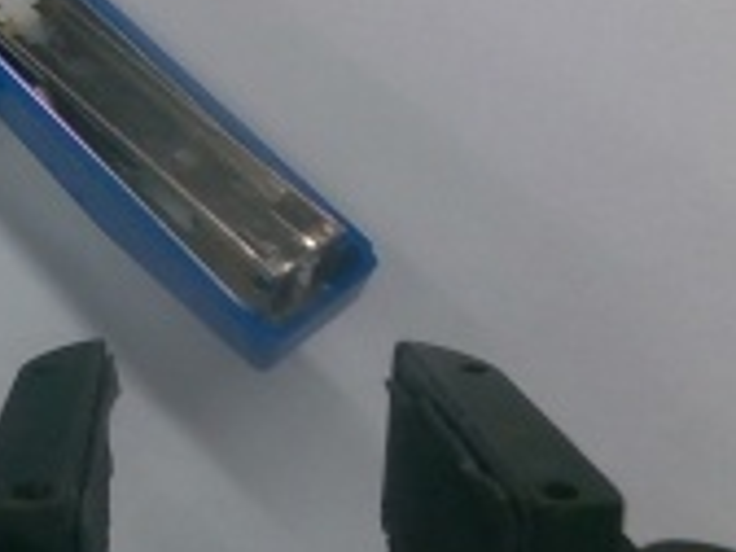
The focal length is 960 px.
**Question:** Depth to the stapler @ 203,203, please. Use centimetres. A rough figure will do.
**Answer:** 14 cm

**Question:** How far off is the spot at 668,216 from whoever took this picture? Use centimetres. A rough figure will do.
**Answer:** 21 cm

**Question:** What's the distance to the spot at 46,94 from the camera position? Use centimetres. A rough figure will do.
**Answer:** 15 cm

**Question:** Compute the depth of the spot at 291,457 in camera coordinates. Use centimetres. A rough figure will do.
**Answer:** 17 cm

